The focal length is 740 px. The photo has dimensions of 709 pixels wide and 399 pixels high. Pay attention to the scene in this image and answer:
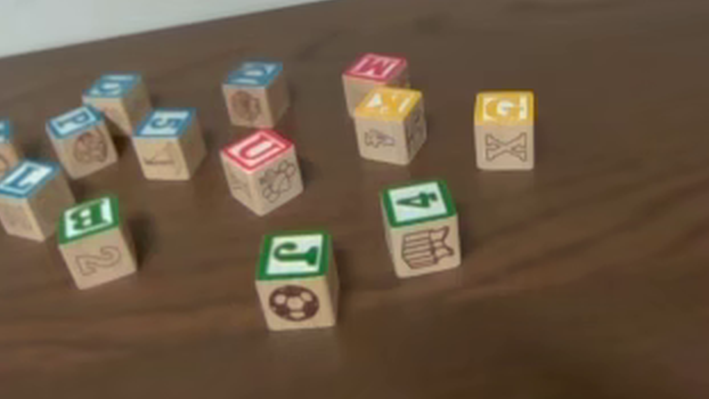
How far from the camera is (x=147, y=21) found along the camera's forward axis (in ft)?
1.979

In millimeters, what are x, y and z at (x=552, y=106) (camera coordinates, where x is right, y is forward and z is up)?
(116, 436, 55)

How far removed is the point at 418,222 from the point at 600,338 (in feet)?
0.283

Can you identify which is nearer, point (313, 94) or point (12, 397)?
point (12, 397)

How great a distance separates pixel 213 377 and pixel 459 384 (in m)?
0.101

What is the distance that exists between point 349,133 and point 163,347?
17.2 cm

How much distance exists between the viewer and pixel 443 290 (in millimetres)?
334

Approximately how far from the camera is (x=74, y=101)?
0.524 meters

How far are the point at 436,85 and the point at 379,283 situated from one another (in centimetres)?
17.6

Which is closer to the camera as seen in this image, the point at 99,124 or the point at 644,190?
the point at 644,190

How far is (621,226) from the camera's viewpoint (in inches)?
13.77

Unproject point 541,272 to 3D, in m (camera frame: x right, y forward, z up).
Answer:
(0.082, 0.335, -0.031)

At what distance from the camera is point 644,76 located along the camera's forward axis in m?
0.447

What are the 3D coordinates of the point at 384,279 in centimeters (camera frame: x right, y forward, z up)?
(1.3, 34.4, -3.6)

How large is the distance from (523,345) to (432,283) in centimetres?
5.1

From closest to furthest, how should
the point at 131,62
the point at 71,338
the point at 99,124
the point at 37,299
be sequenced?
the point at 71,338 → the point at 37,299 → the point at 99,124 → the point at 131,62

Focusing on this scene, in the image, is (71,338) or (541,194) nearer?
(71,338)

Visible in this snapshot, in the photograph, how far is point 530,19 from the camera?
1.734 ft

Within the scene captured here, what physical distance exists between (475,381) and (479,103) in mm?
157

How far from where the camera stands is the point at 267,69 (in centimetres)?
45.3

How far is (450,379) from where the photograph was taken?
298 mm

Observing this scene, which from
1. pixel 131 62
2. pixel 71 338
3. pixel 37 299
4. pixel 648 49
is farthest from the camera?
pixel 131 62

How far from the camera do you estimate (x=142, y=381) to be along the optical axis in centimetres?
31.7
